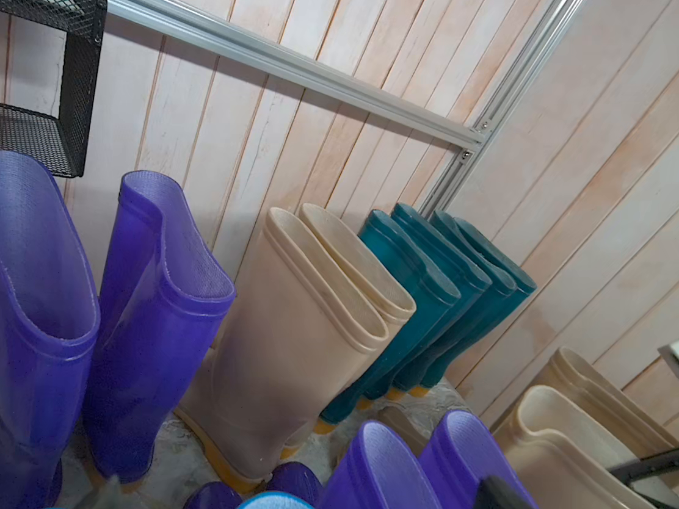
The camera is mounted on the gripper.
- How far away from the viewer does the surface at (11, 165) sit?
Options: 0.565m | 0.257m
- 0.257m
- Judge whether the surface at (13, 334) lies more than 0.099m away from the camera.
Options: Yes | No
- Yes
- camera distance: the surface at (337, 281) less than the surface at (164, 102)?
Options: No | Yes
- Yes
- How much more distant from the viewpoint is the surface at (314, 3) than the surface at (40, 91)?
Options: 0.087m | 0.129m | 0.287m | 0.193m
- 0.129m
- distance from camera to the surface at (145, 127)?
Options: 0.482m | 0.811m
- 0.482m
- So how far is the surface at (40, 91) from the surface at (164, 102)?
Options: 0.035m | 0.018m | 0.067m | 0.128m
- 0.128m
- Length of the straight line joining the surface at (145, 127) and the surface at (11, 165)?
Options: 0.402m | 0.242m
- 0.242m
